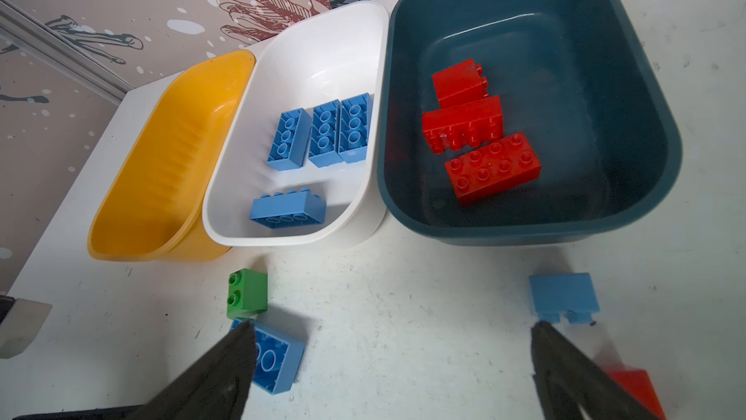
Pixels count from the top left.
Query: Tapping the teal container at (529, 229) on its left edge sends it which way, toward the centre or away from the centre of the image?
Result: away from the centre
Query: Which way should a virtual pan shift the view, left or right, so that the yellow container at (140, 190) drifts toward the centre?
Result: left
Query: If the robot turns its camera a little to the right, does the teal container at (529, 229) move toward the middle of the view?
Result: yes
